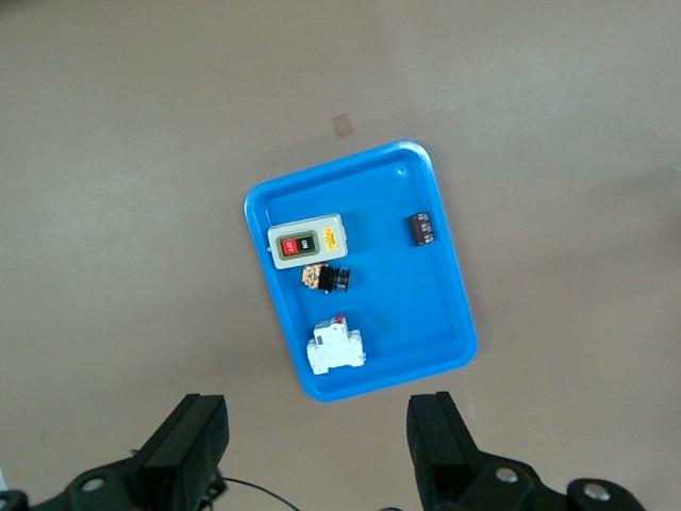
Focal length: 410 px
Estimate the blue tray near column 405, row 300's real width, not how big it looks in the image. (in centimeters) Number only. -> 26.3
